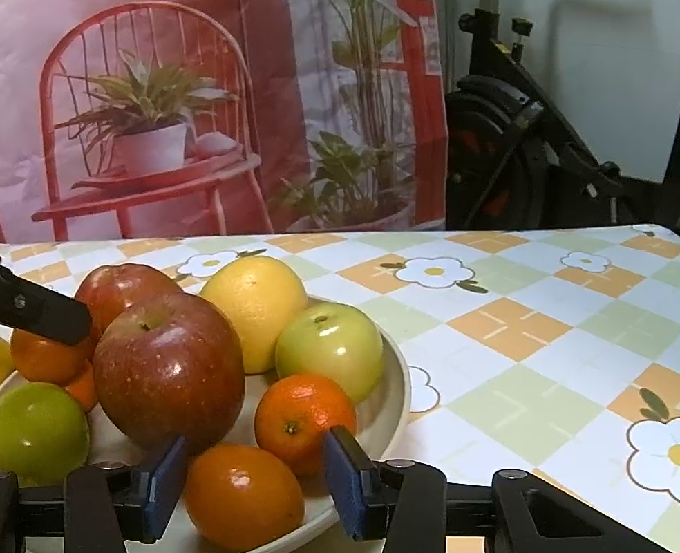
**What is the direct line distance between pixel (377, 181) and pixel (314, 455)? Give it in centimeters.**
Roughly 105.6 cm

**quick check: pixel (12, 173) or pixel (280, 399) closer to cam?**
Pixel (280, 399)

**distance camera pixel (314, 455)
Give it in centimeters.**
Roughly 17.1 cm

